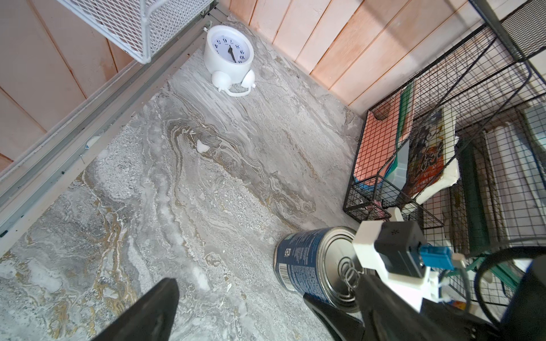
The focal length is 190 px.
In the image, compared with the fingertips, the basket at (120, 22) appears higher.
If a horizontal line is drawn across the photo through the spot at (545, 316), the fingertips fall above it.
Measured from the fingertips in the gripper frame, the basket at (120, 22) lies 5 inches left, 5 inches up and 6 inches forward.
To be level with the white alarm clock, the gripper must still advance 14 inches.
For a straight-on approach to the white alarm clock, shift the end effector 3 inches left and 5 inches up.
